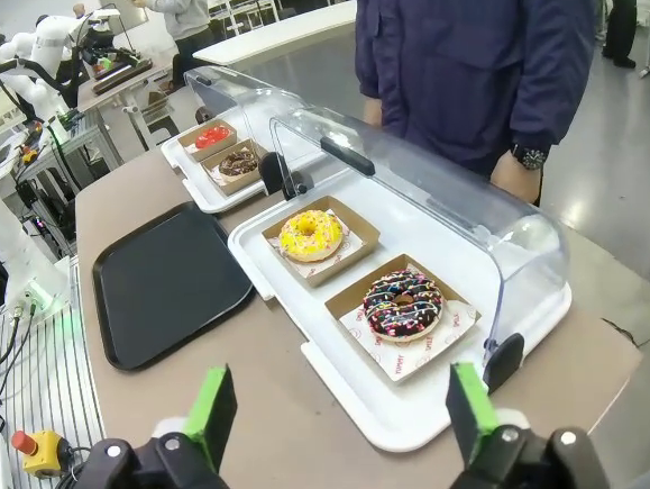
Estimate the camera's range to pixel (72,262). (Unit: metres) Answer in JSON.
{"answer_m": 0.96}

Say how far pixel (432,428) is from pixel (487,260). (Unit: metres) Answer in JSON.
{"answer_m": 0.26}

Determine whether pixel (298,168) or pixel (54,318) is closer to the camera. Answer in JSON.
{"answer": "pixel (298,168)"}

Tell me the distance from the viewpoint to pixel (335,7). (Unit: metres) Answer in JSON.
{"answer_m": 2.29}

